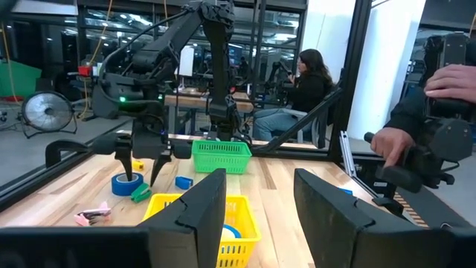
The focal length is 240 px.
Q: how far is the blue tape roll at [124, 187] from the camera along each axis (x forward, y left, z up)? give three numbers in inches.
A: (18.7, 9.0, -4.0)
